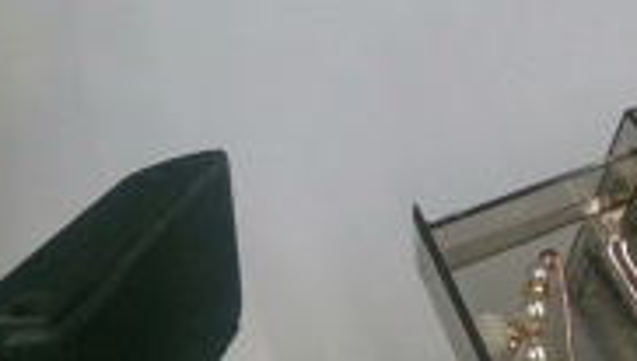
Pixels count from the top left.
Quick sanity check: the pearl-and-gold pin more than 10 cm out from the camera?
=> Yes.
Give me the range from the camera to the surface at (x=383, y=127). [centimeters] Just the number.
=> 32.2
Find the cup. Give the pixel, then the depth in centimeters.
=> No cup visible.
